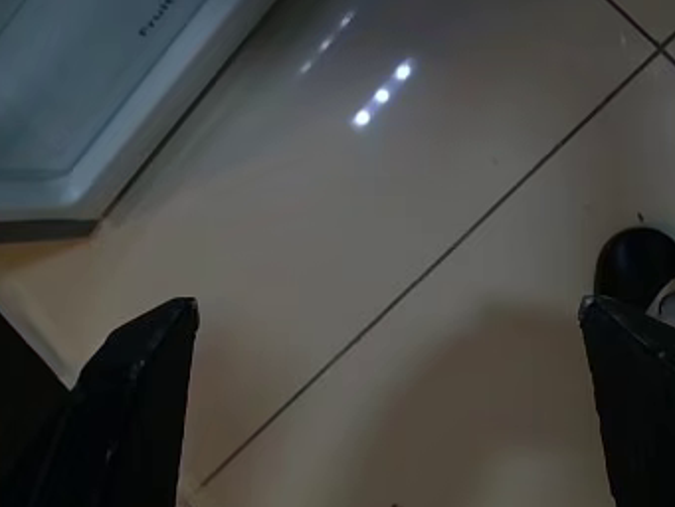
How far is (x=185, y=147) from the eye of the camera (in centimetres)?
65.3

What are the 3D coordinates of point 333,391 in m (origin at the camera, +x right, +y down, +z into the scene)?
(-0.003, 0.109, 0.646)

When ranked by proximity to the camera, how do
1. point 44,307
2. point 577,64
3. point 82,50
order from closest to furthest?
point 82,50 < point 577,64 < point 44,307

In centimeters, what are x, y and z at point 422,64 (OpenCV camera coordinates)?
(6.4, -14.2, 61.0)

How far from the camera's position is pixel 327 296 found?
642mm

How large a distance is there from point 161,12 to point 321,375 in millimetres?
297

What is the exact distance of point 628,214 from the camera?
588mm

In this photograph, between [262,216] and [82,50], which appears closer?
[82,50]

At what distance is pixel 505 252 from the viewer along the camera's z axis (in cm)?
61.0

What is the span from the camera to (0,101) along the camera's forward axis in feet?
1.54

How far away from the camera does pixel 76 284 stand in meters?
0.68

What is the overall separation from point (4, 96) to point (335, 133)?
0.25 m

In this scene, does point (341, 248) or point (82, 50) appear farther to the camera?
point (341, 248)

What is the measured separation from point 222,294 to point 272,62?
7.41 inches

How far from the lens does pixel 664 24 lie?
0.57 m

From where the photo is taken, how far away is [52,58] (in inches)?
18.67

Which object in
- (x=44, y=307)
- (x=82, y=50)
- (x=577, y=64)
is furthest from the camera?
(x=44, y=307)

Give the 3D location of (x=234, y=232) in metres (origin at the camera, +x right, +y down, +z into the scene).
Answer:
(-0.082, -0.017, 0.653)

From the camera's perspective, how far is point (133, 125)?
59.0cm

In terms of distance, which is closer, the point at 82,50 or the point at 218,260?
the point at 82,50

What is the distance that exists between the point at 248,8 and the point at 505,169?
0.22m

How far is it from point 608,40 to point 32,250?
488mm

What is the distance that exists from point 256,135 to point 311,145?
0.149 feet
